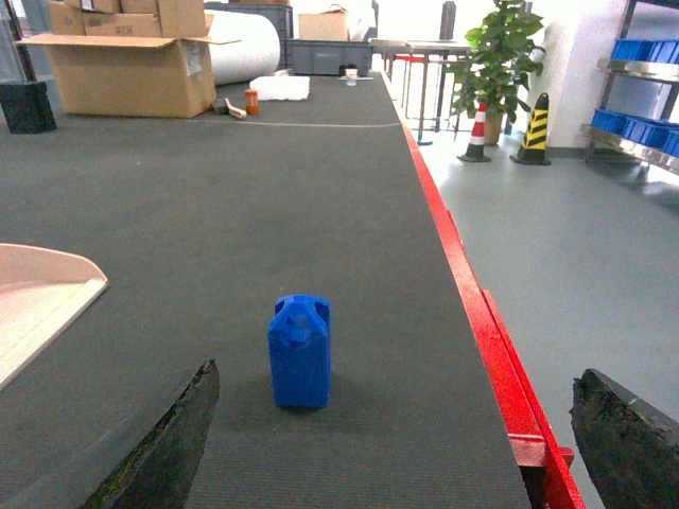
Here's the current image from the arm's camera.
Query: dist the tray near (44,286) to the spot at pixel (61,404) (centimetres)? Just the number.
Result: 22.3
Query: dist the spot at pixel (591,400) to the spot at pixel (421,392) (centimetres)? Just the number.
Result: 30.6
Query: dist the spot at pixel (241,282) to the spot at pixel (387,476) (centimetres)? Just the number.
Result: 31.9
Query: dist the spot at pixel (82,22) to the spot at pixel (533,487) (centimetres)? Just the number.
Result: 175.8
